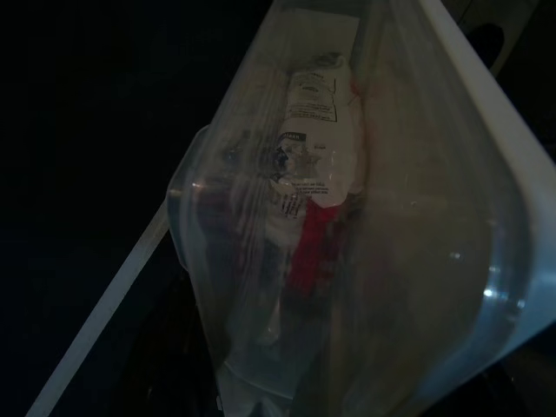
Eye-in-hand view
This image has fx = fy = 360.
distant one of the point at column 529, row 269, the point at column 347, row 36:
the point at column 347, row 36
dist the point at column 529, row 269 to the point at column 172, row 338:
0.087 m
the point at column 492, row 384 camera depth:
0.066 m
farther from viewpoint the point at column 184, row 337 vs the point at column 345, row 167:
the point at column 345, row 167
camera range to the point at column 172, row 338:
0.067 m
the point at column 468, row 49 depth value:
0.118 m
